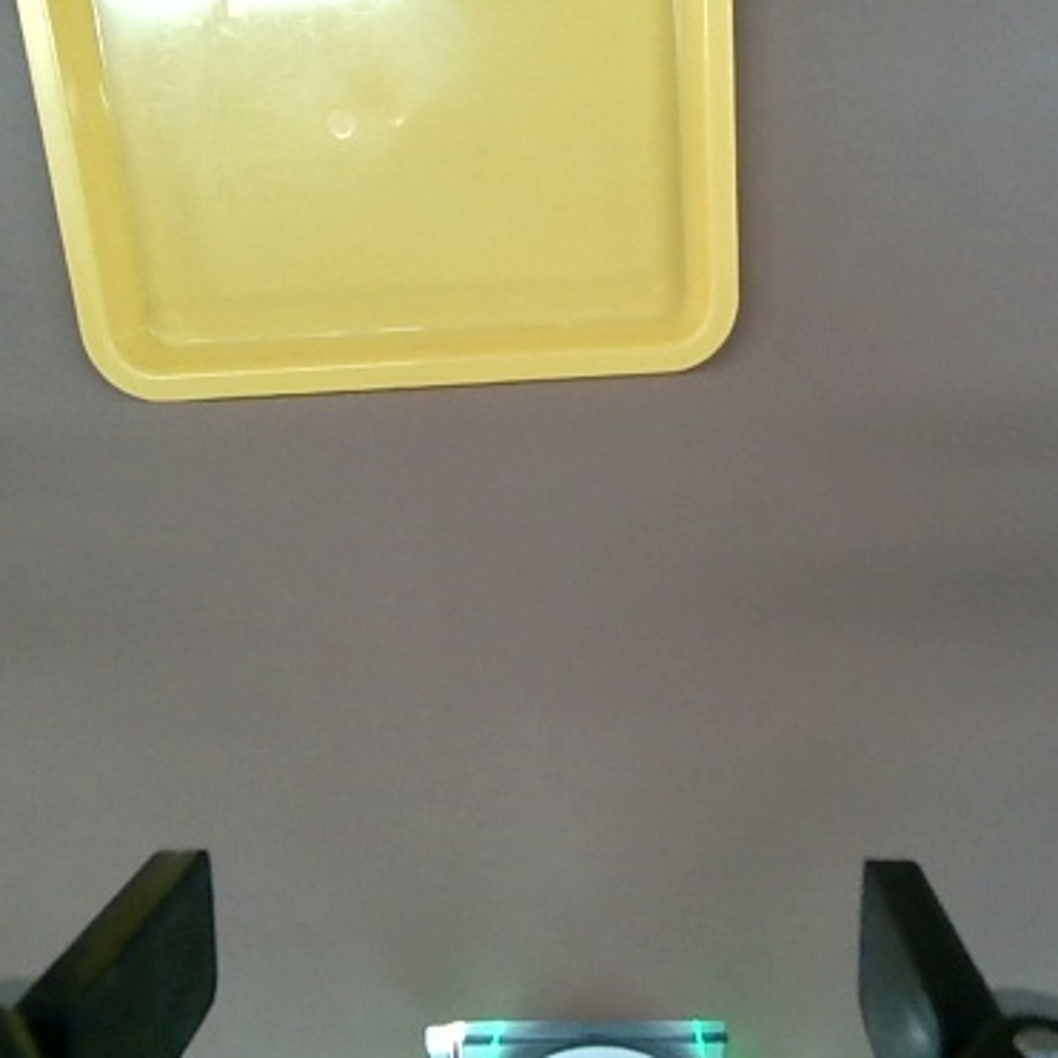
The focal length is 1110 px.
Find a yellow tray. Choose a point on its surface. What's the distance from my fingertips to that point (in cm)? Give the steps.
Where the fingertips would meet: at (547, 879), depth ≈ 16.4 cm
Yellow tray: at (380, 72), depth ≈ 55.1 cm
Ahead = object depth - fingertip depth = 55.1 - 16.4 = 38.7 cm
Right of the fingertips ≈ -10.9 cm
Down from the fingertips ≈ -26.3 cm
Distance = √(ahead² + right² + down²) = √(38.7² + (-10.9)² + (-26.3)²) = 48.0 cm
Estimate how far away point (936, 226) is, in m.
0.577
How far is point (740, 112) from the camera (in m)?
0.559
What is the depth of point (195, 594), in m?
0.628
